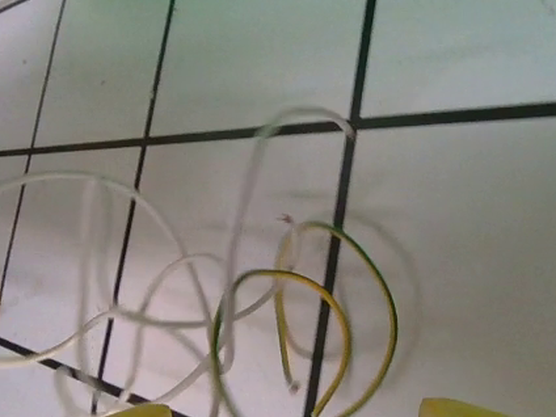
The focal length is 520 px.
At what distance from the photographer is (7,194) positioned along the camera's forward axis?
0.29 meters

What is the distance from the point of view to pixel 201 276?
0.18m

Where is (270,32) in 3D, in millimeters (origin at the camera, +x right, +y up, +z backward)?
(-3, 62, -186)

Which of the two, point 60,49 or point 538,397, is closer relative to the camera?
point 538,397

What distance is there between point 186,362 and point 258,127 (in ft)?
0.28

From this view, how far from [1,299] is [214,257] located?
0.500ft

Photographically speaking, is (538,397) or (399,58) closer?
(538,397)

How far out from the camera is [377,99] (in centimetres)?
15.2

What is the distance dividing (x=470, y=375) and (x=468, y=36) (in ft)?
0.29

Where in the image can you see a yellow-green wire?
(394, 333)

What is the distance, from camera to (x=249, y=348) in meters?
0.16

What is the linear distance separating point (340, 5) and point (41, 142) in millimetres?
182

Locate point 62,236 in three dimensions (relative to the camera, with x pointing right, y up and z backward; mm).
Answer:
(-101, -13, -242)

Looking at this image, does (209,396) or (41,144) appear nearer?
(209,396)

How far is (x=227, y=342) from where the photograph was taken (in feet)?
0.54

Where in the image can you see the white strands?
(125, 312)

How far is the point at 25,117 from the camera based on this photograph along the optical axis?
29.3 centimetres

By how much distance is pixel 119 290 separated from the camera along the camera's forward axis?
0.21m

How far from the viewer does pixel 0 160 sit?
0.30 metres
